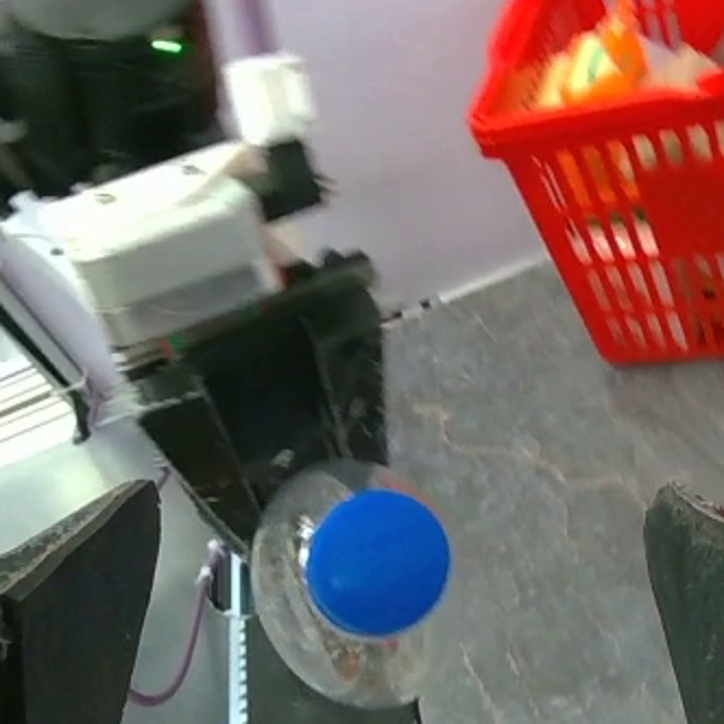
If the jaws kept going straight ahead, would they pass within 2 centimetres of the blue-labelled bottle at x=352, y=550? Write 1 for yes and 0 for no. 0
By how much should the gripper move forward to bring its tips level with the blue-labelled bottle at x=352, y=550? About 0.008 metres.
